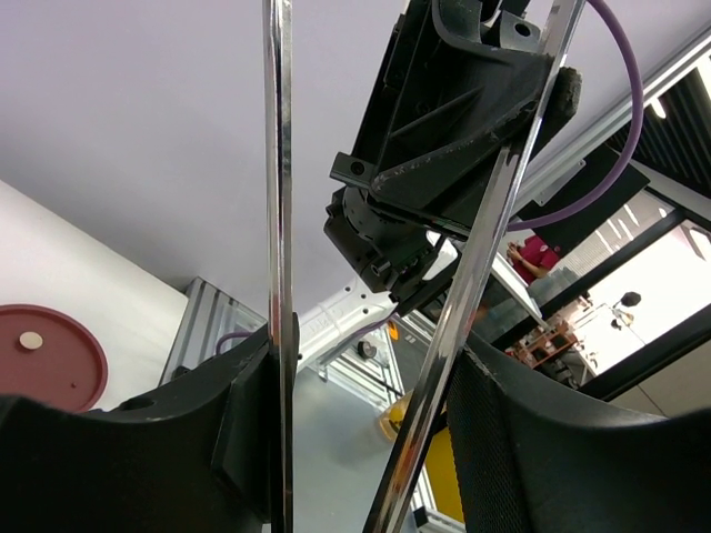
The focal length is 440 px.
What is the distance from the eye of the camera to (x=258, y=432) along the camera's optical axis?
0.326ft

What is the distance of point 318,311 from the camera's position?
52.6cm

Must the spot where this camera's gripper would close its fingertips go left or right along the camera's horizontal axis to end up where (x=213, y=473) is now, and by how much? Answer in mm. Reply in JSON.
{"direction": "left", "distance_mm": 26}

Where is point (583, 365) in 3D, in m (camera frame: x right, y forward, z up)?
(2.297, 4.447, -1.019)

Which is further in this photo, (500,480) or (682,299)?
(682,299)

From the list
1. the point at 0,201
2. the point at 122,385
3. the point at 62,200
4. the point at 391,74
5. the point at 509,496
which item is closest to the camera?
the point at 509,496

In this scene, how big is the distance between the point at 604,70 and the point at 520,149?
2.388ft

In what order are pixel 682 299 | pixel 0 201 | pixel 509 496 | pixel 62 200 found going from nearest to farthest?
1. pixel 509 496
2. pixel 0 201
3. pixel 62 200
4. pixel 682 299

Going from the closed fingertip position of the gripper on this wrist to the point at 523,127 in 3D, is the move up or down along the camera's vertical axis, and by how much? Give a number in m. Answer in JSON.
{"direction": "up", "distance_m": 0.055}

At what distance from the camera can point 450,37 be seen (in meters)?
0.161

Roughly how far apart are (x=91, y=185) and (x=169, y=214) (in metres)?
0.116

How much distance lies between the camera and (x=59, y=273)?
55.2cm

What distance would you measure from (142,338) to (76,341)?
9.4 cm

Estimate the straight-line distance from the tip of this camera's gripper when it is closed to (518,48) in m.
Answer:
0.136

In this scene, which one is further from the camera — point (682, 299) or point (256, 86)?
point (682, 299)

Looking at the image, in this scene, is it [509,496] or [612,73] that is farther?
[612,73]

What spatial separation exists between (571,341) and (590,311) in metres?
0.378

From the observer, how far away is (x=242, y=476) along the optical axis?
0.087 m

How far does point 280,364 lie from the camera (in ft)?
0.377

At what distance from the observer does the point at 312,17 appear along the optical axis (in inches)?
22.39

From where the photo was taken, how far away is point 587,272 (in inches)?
180.13

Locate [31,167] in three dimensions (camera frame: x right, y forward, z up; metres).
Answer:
(-0.479, 0.624, 0.146)

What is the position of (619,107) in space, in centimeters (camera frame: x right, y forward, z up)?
(43.0, 71.5, 26.7)

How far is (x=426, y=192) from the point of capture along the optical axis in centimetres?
15.7

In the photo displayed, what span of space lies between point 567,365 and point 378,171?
5023 mm

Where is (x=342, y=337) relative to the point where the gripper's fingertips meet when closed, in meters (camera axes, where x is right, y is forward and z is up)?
(-0.023, 0.373, -0.065)

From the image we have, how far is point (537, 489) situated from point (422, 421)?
48 mm
